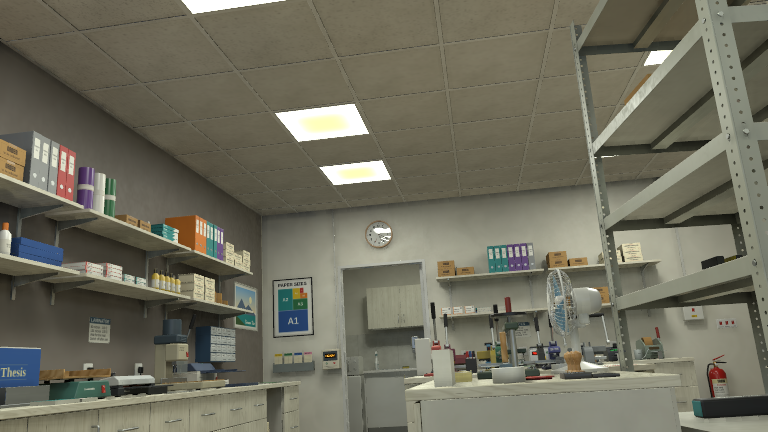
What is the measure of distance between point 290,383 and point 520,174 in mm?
2885

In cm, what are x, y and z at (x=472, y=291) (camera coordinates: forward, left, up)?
(632.7, -91.5, -78.0)

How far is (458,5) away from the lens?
3.082 meters

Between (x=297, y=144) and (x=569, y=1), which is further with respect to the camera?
(x=297, y=144)

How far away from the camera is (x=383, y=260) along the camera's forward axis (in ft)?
21.478

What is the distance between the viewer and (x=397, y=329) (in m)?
9.220

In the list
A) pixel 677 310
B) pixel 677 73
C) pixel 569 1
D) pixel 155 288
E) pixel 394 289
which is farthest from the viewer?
pixel 394 289

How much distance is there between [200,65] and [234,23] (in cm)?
50.5

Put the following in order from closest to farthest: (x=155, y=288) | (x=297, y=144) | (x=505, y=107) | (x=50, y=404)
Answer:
(x=50, y=404), (x=155, y=288), (x=505, y=107), (x=297, y=144)

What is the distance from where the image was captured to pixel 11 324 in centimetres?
303.3

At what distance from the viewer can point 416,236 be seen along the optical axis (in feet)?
21.496

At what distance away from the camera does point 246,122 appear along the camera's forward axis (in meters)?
4.339

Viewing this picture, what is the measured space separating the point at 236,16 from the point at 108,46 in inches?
30.03

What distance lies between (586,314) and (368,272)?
7253mm

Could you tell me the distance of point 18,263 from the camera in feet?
9.112

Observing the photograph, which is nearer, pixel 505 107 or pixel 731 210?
pixel 731 210

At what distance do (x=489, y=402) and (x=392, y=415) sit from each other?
281.67 inches

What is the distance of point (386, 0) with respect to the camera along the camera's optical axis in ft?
9.858

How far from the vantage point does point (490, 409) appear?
158.9cm

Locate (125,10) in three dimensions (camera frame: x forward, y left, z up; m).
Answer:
(2.957, 1.249, 0.993)

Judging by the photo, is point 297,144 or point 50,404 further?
point 297,144

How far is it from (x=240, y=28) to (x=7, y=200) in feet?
4.700

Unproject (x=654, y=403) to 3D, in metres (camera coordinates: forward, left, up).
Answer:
(1.533, -0.677, -0.470)
